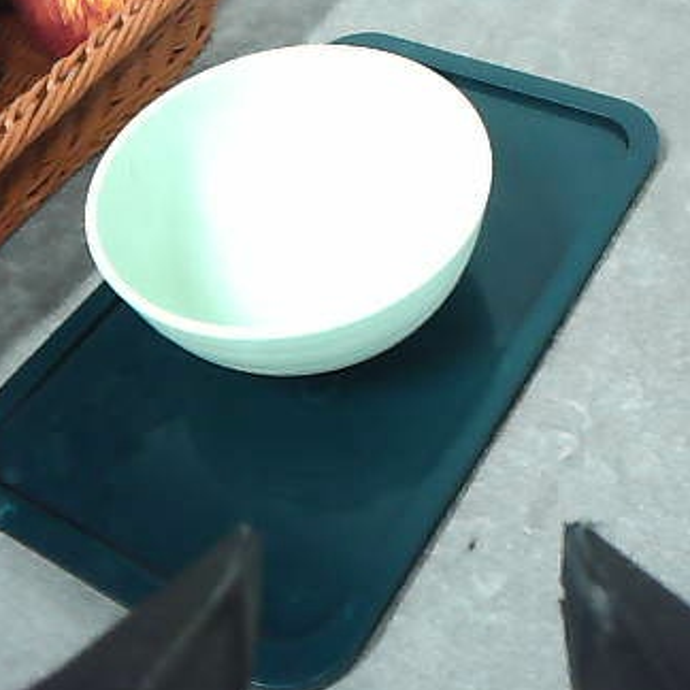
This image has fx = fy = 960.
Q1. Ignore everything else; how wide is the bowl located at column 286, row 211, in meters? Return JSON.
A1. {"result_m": 0.127}

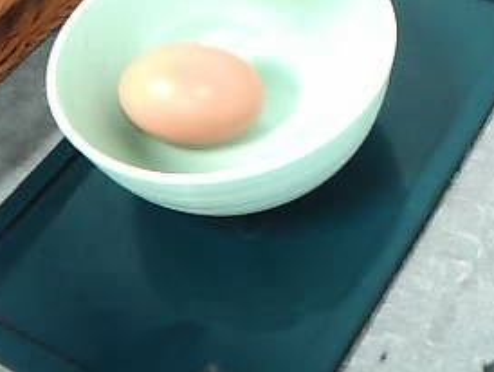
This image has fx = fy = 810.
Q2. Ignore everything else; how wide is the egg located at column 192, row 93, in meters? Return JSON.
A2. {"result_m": 0.058}

